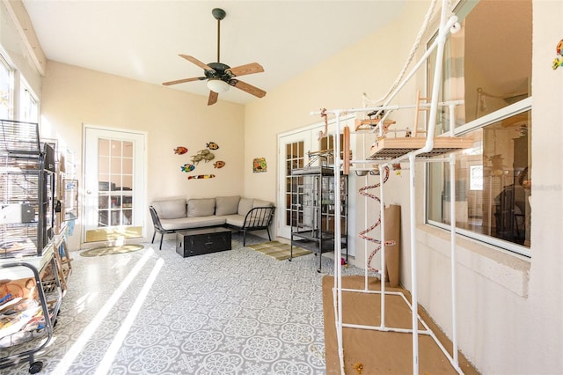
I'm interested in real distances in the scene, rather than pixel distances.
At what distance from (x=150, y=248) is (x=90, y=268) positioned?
107cm

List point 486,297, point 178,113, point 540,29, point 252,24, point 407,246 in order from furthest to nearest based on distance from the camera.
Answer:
point 178,113
point 252,24
point 407,246
point 486,297
point 540,29

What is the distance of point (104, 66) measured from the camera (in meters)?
4.21

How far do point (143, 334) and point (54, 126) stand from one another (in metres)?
4.07

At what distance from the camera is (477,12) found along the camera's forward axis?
1833 millimetres

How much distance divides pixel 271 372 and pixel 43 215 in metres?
1.80

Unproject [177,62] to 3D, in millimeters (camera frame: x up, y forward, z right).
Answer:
(2066, 4016, -1718)

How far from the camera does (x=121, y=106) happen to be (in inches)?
181

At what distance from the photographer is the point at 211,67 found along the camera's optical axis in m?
2.76

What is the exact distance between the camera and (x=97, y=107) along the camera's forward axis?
4.38 m

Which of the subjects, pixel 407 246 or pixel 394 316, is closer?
pixel 394 316

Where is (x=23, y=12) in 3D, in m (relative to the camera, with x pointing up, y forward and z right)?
(2.01, 2.81, -2.98)

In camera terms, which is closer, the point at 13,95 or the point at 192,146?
the point at 13,95

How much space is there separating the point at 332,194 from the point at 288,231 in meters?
1.38

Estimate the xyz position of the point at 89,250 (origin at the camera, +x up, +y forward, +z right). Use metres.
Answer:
(-1.09, 4.21, -3.33)

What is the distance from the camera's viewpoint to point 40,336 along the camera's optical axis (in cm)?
171

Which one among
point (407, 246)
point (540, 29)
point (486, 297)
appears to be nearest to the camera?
point (540, 29)

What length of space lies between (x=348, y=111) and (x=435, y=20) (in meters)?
1.48

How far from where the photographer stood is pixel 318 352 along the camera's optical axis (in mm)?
1666

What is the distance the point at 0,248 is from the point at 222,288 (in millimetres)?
1775

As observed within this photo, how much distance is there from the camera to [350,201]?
3.61 metres

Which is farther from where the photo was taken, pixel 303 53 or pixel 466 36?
pixel 303 53

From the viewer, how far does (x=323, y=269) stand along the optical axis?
10.8 ft
